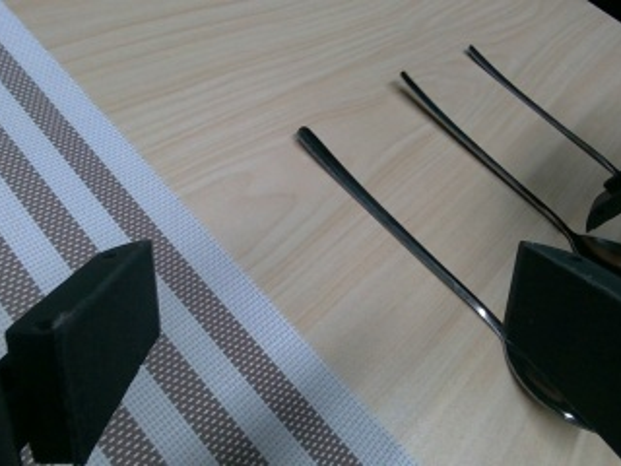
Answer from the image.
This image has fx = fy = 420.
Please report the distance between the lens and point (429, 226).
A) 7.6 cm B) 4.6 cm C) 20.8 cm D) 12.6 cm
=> C) 20.8 cm
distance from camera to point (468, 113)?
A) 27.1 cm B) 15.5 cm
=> A) 27.1 cm
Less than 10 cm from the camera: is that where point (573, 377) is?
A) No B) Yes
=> B) Yes
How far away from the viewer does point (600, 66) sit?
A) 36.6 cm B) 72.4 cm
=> A) 36.6 cm
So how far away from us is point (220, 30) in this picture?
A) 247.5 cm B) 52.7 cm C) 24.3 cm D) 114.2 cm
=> C) 24.3 cm
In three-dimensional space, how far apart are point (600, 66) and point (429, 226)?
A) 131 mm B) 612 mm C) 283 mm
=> C) 283 mm
